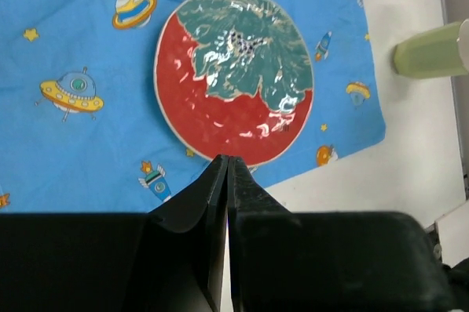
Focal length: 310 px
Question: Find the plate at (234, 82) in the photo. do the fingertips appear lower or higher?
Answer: lower

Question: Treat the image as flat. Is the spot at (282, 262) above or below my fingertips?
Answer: below

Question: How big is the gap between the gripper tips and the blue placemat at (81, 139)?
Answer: 8.4 in

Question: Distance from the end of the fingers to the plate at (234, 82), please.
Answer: 9.4 in

